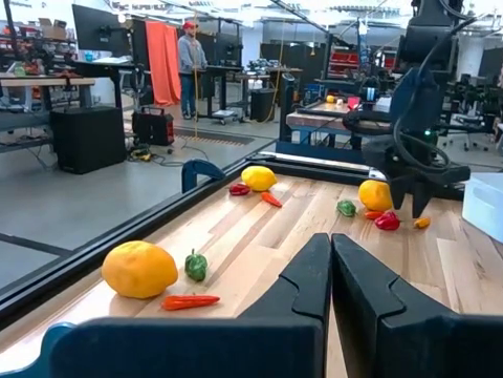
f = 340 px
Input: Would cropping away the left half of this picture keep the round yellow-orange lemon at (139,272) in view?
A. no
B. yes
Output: A
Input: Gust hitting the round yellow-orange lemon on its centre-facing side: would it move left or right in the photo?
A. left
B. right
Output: A
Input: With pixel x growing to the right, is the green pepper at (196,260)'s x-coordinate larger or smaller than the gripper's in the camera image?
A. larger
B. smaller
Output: B
